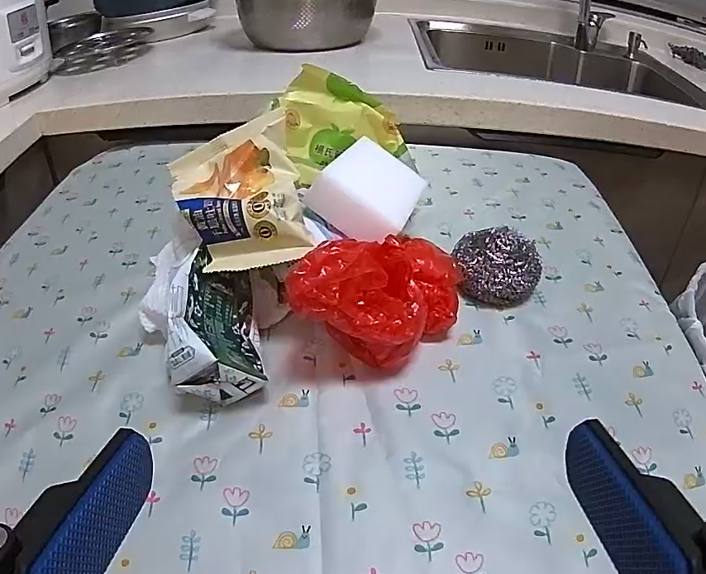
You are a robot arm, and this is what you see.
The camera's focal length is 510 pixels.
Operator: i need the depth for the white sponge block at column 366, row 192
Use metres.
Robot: 0.351 metres.
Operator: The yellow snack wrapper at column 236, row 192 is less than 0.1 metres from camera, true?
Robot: No.
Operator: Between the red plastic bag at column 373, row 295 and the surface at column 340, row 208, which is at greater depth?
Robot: The surface at column 340, row 208.
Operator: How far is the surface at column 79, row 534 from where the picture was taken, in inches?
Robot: 3.0 inches.
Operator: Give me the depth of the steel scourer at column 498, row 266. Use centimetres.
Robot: 38.5 centimetres.
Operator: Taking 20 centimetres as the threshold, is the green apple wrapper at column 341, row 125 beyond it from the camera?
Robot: Yes.
